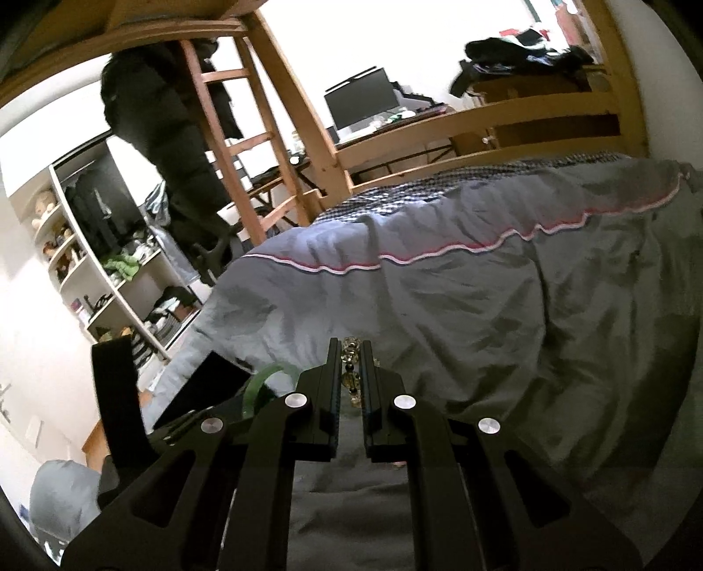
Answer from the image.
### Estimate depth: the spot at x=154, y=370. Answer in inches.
67.9

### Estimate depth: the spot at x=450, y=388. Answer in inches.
9.4

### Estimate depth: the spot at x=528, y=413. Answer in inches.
6.5

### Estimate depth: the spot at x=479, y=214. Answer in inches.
17.4

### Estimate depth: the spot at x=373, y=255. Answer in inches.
19.6

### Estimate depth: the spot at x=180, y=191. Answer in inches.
21.7

